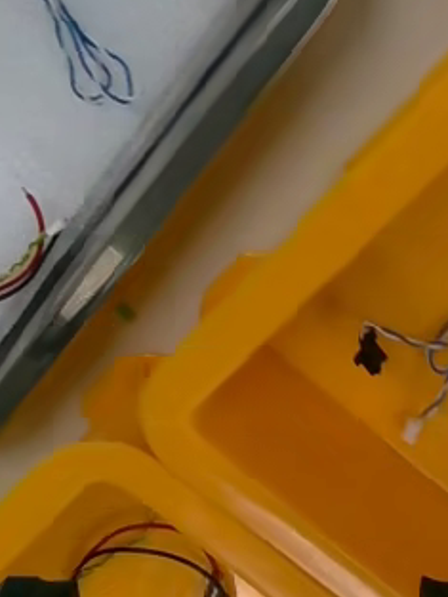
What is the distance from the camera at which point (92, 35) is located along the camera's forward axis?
0.231 metres

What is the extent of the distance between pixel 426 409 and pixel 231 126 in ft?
0.423

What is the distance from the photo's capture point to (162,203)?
22.4 centimetres

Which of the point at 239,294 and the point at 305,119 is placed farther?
the point at 305,119

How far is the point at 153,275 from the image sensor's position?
270 mm

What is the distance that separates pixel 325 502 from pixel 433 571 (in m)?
0.048

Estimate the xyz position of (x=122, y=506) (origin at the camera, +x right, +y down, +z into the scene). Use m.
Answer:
(-0.040, 0.083, 0.311)

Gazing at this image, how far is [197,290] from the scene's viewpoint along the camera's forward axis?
270 millimetres

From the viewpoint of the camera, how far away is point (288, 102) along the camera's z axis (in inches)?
9.31

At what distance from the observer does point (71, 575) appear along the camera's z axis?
32.7 cm

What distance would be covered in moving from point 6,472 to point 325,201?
202mm

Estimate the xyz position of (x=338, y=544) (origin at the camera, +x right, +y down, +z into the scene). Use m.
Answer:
(0.034, 0.072, 0.226)

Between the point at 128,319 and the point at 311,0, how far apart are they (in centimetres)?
13.4

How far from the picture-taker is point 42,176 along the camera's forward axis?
0.829 ft

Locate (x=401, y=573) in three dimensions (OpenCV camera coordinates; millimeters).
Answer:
(55, 84, 237)

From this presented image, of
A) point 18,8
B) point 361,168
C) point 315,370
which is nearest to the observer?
point 361,168

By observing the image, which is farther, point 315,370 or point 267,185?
point 315,370

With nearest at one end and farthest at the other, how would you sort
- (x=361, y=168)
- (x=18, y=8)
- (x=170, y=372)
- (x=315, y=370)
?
1. (x=361, y=168)
2. (x=170, y=372)
3. (x=18, y=8)
4. (x=315, y=370)

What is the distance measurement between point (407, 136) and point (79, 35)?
0.379 feet

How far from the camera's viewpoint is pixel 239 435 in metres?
0.227

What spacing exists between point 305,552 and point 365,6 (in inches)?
6.44

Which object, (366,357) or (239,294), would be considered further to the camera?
(366,357)

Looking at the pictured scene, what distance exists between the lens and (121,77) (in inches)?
9.26
